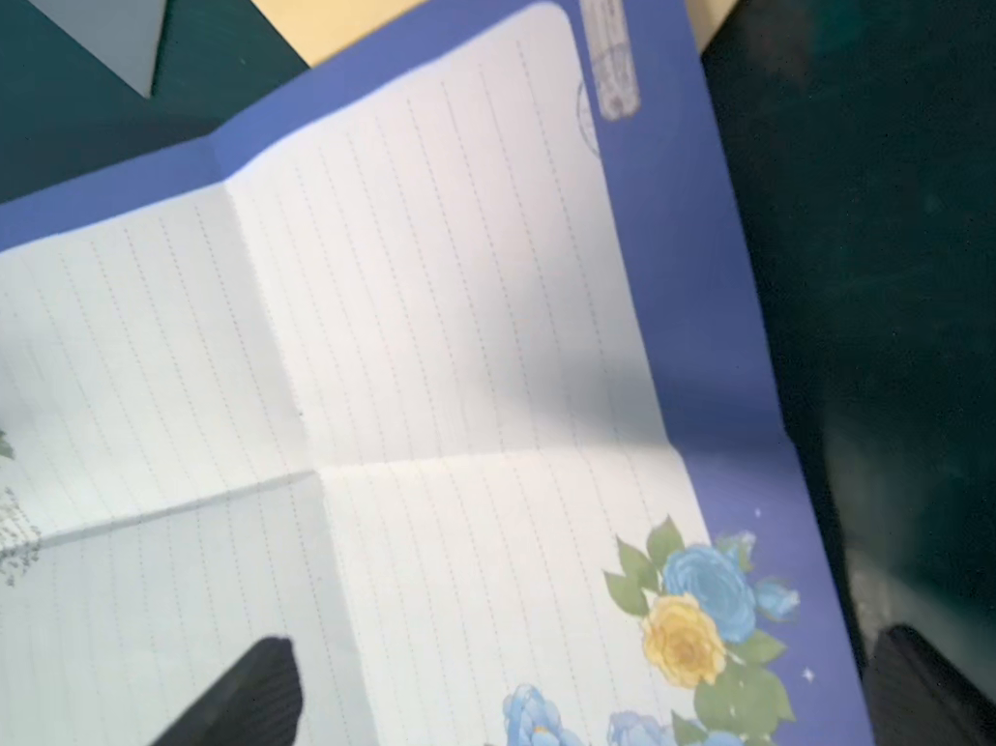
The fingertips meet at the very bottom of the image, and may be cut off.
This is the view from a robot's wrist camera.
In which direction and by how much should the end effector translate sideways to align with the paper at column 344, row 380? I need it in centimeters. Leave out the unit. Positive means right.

-5.5

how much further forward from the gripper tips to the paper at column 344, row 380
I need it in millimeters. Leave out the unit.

75

